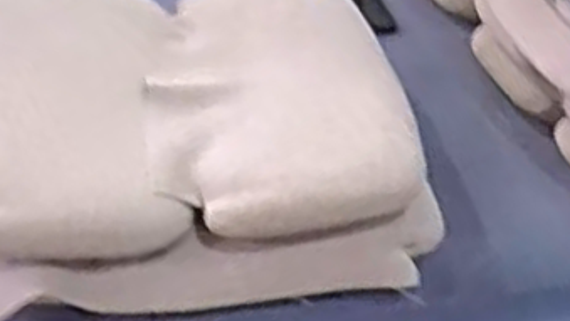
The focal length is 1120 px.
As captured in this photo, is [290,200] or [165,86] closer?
[290,200]

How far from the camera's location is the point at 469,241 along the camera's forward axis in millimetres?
1069

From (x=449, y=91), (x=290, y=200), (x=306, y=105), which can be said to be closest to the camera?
(x=290, y=200)

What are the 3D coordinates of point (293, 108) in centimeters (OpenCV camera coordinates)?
(0.8, -5.0, 107.6)

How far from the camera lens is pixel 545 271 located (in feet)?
3.463

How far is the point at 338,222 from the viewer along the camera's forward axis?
3.222 ft

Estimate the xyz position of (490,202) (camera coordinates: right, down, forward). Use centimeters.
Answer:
(20.8, 4.3, 112.7)

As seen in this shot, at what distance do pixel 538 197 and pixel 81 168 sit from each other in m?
0.470

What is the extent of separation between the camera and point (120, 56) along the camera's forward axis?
114.5 centimetres

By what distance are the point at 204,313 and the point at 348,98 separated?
239 millimetres

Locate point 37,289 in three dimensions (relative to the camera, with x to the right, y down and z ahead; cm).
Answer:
(-20.0, 10.5, 96.0)

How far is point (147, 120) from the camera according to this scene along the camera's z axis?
3.457 ft

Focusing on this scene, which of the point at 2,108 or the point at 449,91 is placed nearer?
the point at 2,108

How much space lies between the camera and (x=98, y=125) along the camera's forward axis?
101.5 centimetres

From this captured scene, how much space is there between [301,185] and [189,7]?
35.9 centimetres

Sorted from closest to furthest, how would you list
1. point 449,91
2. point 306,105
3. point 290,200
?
1. point 290,200
2. point 306,105
3. point 449,91

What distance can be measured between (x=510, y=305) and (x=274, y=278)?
21.6cm

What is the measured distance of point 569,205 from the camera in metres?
1.142

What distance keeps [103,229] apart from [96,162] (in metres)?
0.060

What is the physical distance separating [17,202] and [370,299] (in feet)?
1.014

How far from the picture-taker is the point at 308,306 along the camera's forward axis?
99.2cm

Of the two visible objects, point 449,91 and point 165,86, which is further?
point 449,91

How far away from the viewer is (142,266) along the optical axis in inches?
38.11
